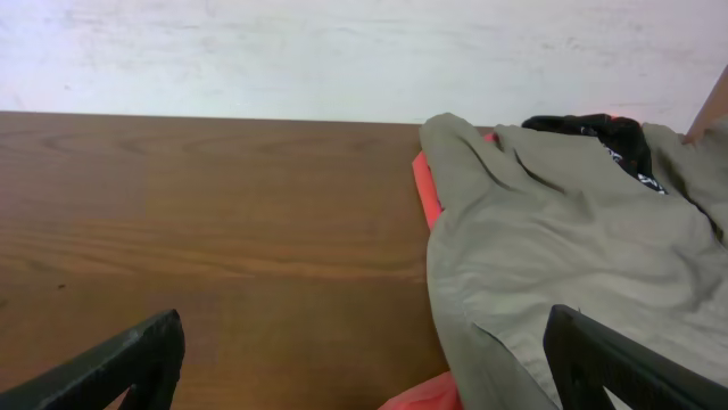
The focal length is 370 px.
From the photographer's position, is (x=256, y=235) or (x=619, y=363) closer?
(x=619, y=363)

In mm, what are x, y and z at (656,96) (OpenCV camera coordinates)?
(469, -169, 578)

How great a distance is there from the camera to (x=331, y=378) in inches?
9.81

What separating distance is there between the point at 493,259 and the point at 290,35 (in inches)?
15.73

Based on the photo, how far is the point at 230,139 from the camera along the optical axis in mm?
526

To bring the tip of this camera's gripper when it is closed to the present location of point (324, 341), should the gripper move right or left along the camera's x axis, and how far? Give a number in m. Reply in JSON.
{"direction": "left", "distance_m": 0.026}

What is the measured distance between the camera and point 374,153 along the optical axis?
1.660 ft

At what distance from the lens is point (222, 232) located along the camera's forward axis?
1.200 feet

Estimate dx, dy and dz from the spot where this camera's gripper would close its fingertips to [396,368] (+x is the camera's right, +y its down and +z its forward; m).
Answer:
(0.025, 0.080, 0.162)

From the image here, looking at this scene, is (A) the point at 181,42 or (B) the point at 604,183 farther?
(A) the point at 181,42

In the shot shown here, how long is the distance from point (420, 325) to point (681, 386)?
0.24 metres

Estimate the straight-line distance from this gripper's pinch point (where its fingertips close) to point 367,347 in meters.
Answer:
0.19

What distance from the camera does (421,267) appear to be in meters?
0.34

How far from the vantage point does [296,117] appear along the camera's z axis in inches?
22.92

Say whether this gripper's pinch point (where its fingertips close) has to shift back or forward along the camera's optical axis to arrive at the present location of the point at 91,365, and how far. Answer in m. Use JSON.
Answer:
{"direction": "back", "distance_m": 0.029}

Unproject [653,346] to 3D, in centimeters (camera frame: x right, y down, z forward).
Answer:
(20.9, 10.2, 26.1)

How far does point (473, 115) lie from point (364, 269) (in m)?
0.36

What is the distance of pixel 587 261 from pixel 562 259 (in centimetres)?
2.2

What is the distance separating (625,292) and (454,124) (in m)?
0.29

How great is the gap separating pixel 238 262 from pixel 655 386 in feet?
1.04

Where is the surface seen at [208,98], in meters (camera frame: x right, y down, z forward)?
(-0.233, -0.161, 0.565)

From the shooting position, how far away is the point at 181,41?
1.697ft

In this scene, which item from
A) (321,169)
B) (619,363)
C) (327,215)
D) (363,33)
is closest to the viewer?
(619,363)

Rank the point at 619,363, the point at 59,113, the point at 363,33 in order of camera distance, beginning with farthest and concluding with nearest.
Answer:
the point at 59,113, the point at 363,33, the point at 619,363

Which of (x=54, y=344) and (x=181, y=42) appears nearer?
(x=54, y=344)

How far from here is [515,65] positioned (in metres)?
0.54

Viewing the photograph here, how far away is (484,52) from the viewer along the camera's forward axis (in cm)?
53.0
